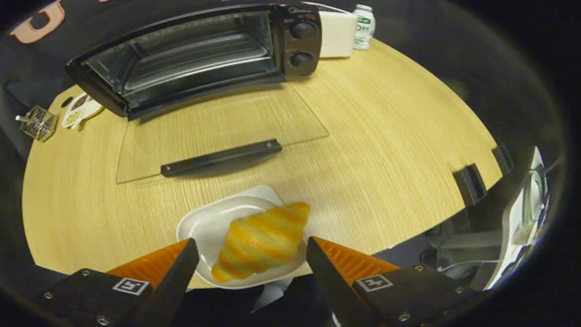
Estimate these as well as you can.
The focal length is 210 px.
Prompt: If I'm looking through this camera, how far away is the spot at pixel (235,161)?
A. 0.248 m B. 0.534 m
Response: A

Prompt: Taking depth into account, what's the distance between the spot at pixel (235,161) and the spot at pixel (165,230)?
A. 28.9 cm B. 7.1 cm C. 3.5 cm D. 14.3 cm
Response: D

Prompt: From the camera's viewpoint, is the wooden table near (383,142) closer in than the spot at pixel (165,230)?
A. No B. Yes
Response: A

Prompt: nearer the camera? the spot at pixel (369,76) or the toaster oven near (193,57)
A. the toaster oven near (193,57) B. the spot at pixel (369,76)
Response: A

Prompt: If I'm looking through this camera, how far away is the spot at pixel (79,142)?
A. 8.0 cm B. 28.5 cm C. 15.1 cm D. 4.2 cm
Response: B

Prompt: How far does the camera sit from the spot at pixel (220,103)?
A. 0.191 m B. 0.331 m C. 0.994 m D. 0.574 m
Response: B

